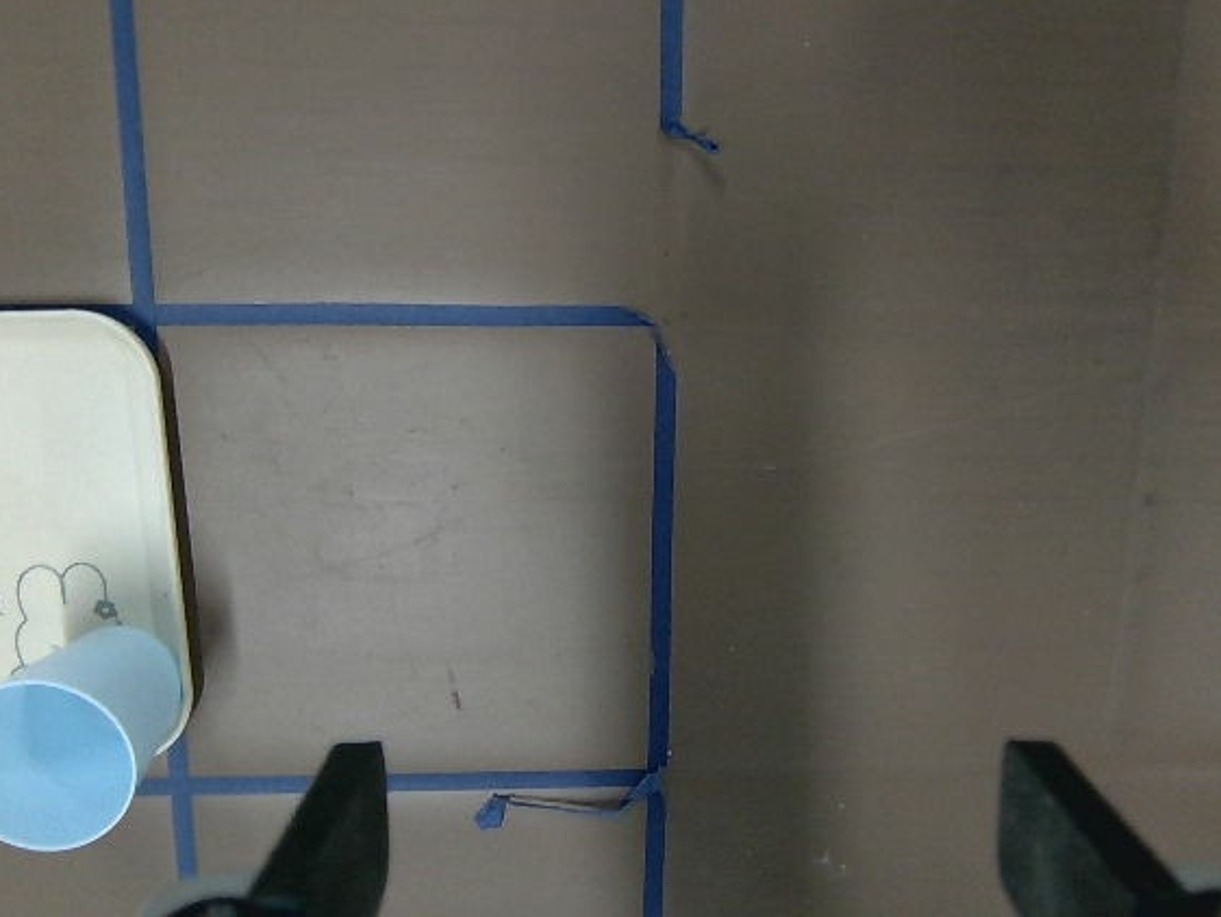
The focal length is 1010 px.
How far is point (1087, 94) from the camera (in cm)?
46.9
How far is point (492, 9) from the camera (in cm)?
44.7
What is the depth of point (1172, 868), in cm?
54.9
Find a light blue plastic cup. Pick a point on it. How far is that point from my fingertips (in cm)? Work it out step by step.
Where the fingertips would meet: at (702, 761), depth ≈ 16.0 cm
Light blue plastic cup: at (51, 748), depth ≈ 46.3 cm
Forward = object depth - fingertip depth = 46.3 - 16.0 = 30.3 cm
Right of the fingertips ≈ -27.7 cm
Down from the fingertips ≈ 10.3 cm
Total distance = sqrt(forward^2 + right^2 + down^2) = sqrt(30.3^2 + (-27.7)^2 + 10.3^2) = 42.3 cm
